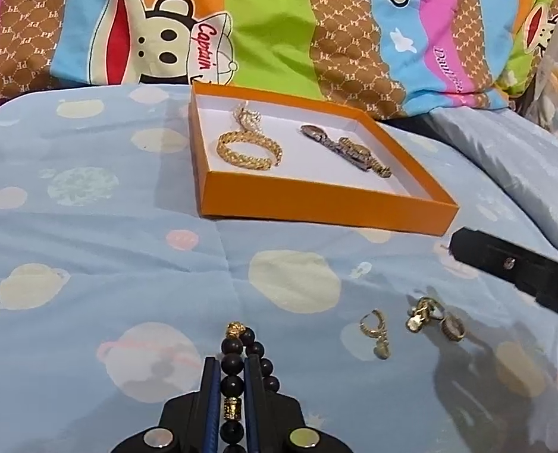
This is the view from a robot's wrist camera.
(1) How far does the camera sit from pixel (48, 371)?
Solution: 123 millimeters
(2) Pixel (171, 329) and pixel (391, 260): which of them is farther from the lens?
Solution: Pixel (391, 260)
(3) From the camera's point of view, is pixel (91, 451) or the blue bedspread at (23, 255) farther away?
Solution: The blue bedspread at (23, 255)
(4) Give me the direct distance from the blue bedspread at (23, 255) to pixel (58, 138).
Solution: 150 millimeters
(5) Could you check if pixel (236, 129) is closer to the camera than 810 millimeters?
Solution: Yes
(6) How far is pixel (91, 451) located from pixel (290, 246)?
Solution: 162 millimeters
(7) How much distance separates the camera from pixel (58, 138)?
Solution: 272 millimeters
